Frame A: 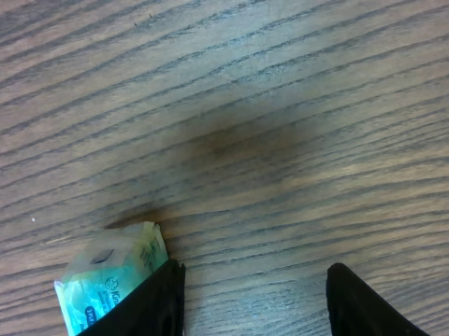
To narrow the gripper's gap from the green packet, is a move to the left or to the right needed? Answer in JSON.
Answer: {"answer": "left"}
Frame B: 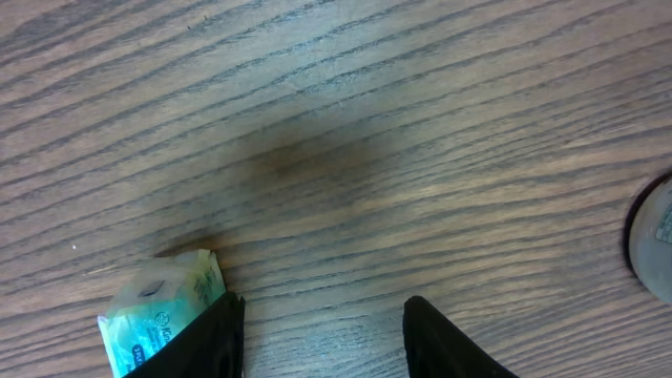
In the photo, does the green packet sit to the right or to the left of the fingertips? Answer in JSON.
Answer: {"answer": "left"}
